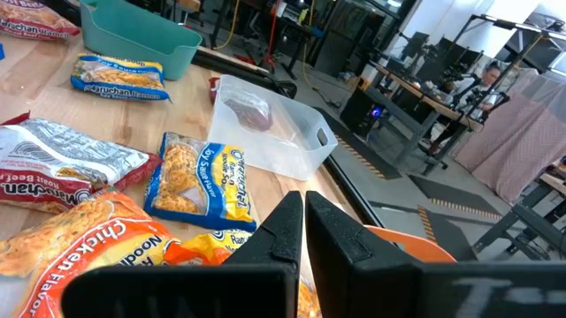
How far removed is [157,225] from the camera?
0.24 m

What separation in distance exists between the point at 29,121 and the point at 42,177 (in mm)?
85

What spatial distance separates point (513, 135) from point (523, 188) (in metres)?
0.65

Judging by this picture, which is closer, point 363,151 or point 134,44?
point 134,44

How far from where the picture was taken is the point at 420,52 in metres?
3.16

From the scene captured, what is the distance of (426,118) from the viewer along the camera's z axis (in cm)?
278.2

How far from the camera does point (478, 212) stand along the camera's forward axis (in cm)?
293.0

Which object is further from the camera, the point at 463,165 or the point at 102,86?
the point at 463,165

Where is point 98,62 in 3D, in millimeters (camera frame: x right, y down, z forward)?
(-269, -141, 423)

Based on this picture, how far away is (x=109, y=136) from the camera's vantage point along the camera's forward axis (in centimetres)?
35.0

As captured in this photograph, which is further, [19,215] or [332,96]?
[332,96]

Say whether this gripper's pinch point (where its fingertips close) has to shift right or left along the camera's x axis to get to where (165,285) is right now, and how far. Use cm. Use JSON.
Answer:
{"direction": "left", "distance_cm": 2.4}

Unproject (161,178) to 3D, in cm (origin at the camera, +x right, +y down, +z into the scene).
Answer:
(-12.8, 2.3, 30.9)

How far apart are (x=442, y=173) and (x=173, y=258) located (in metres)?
3.91

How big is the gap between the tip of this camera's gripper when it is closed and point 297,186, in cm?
34.0

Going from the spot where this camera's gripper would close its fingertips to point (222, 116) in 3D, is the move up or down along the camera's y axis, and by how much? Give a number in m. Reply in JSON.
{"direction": "up", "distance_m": 0.074}

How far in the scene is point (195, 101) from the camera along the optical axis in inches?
20.91

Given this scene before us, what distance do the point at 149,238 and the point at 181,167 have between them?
0.12 m

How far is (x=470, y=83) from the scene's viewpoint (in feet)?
8.90

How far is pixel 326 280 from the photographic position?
79 millimetres

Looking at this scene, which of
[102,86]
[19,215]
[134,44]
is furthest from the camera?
[134,44]

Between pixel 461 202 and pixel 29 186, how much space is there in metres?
3.47

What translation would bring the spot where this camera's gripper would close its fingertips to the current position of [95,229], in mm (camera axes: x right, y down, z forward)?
(-141, 32, 93)

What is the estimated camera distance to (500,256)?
232.7 cm

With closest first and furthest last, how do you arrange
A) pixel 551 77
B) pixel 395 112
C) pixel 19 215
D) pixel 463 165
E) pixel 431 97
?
pixel 19 215, pixel 431 97, pixel 395 112, pixel 551 77, pixel 463 165

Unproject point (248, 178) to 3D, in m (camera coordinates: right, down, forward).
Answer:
(-0.046, 0.030, 0.408)

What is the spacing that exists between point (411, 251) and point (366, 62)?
4722mm
